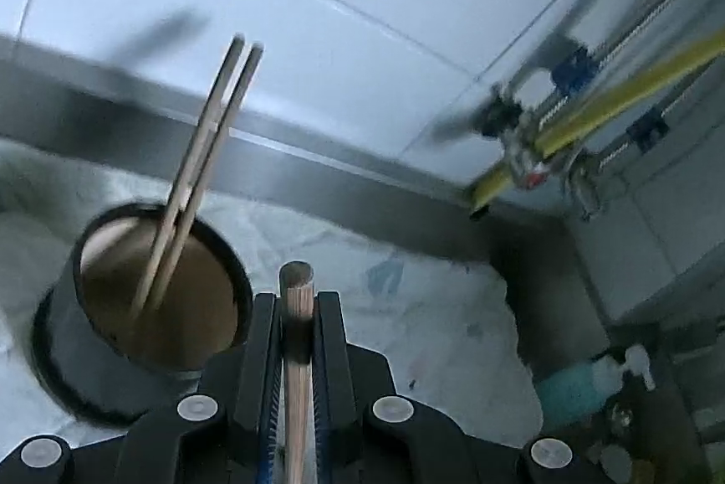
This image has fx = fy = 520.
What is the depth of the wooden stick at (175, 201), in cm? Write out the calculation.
True size: about 18.1 cm
Edge pixels: (128, 324), (240, 36)
Size in the image = sqrt((240 - 128)^2 + (324 - 36)^2) = 309 px
Depth = focal length * true size / size in the image = 520 * 18.1 / 309 = 30.5 cm
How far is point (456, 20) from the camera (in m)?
0.356
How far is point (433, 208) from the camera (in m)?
0.495
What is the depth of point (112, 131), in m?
0.336
